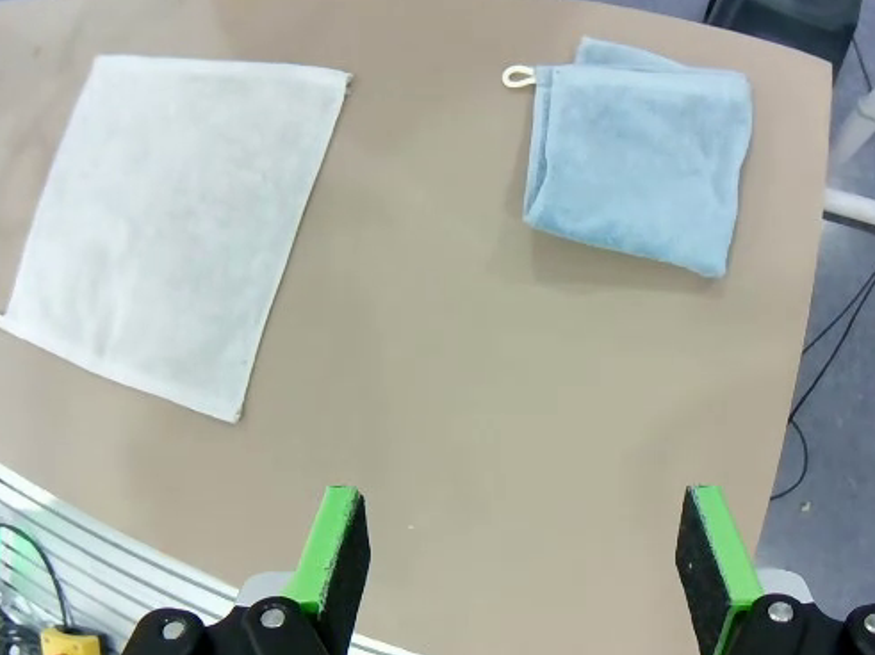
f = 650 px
Input: What's the camera depth reading for the pale blue towel at (638, 152)?
Output: Approx. 499 mm
Input: The pale blue towel at (638, 152) less wide than 300 mm?
Output: Yes
Input: Report the depth value at the cream-white towel at (171, 225).
Output: Approx. 563 mm
